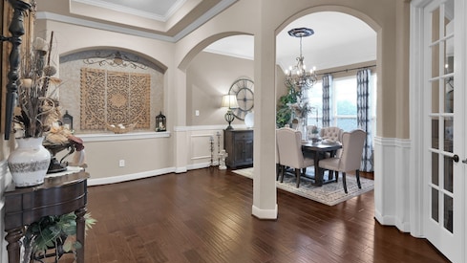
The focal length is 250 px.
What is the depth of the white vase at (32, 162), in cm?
145.4
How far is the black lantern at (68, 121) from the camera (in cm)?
412.5
